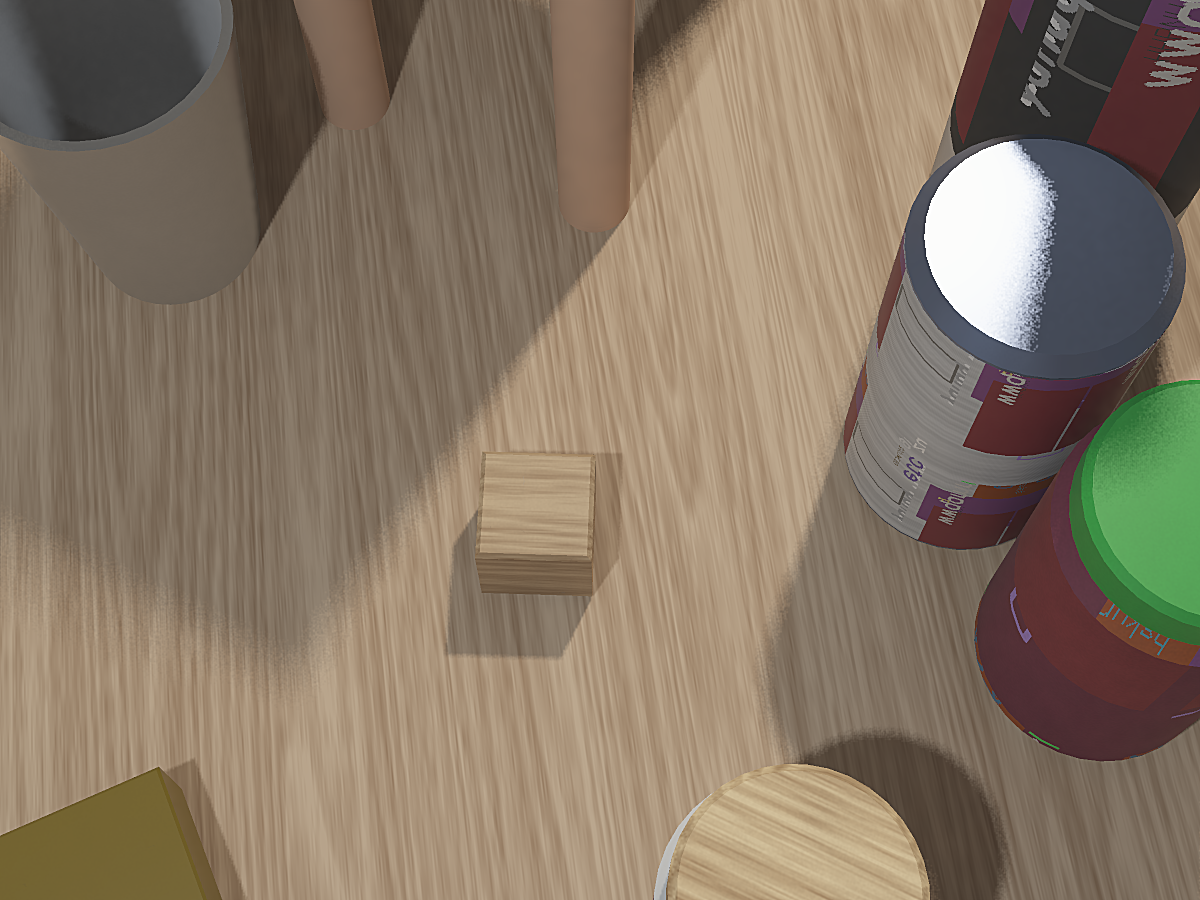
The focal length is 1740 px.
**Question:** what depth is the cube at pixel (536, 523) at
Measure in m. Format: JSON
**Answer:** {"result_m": 0.476}

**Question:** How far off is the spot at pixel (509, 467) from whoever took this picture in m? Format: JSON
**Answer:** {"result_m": 0.483}

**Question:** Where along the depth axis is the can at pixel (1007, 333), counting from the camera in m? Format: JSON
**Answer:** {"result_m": 0.398}

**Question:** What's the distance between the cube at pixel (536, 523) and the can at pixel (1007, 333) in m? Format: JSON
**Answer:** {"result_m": 0.143}

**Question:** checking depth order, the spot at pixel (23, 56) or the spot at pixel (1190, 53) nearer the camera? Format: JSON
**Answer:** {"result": "spot at pixel (1190, 53)"}

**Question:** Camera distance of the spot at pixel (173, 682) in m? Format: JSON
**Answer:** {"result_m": 0.491}

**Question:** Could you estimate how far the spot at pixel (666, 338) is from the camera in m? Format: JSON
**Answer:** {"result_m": 0.534}

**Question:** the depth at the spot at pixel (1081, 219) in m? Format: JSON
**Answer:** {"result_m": 0.410}

